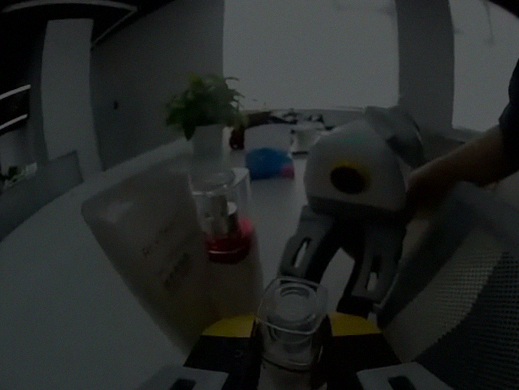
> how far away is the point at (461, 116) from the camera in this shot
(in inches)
62.7 inches
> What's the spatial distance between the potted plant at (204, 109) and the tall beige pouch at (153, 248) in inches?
32.7 inches
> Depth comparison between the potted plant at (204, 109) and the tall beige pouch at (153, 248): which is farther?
The potted plant
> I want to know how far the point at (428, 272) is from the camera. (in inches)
7.0 inches
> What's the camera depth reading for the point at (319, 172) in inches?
5.9 inches
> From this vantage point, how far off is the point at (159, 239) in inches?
3.3 inches
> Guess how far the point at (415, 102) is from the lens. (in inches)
67.6 inches
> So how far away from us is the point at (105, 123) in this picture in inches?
95.1 inches
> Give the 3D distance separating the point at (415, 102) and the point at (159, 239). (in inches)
95.9 inches
